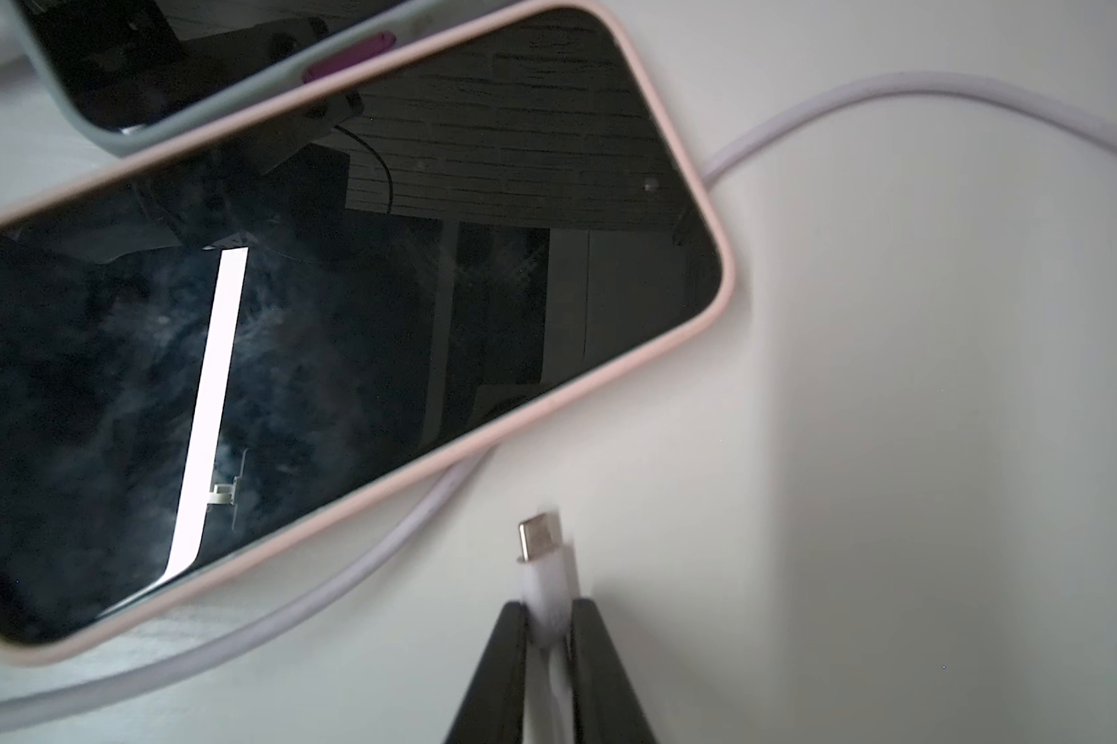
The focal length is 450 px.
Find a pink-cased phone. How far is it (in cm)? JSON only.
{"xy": [25, 655], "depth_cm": 8.0}
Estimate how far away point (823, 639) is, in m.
0.11
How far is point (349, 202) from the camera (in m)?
0.10
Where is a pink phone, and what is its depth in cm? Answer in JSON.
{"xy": [256, 325], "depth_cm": 9.1}
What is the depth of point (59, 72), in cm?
9.3
